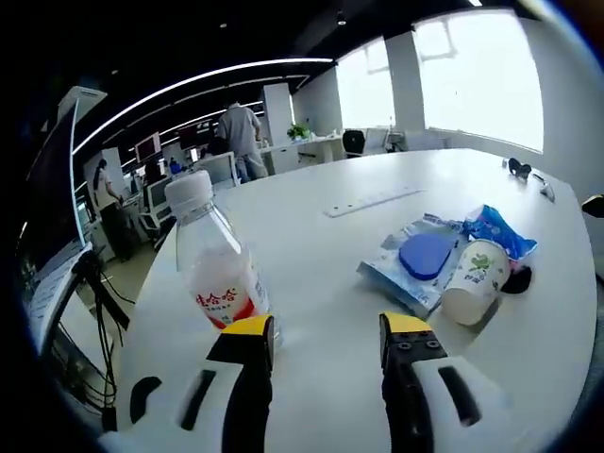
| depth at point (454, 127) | 1.86 meters. |
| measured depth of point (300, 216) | 0.45 meters. |
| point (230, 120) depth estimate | 1.98 meters. |
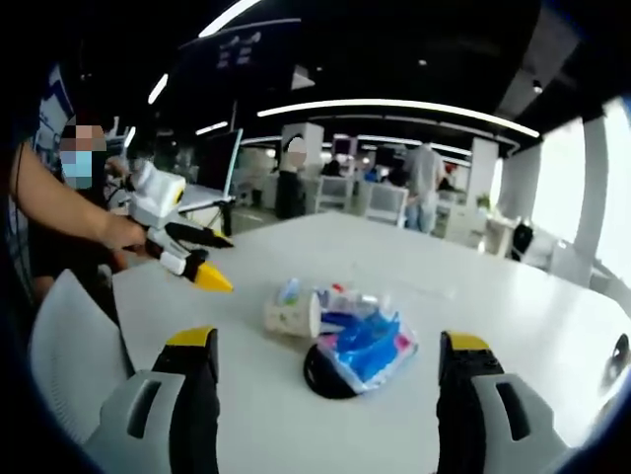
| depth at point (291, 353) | 0.29 meters. |
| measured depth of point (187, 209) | 0.54 meters. |
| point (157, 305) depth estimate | 0.31 meters. |
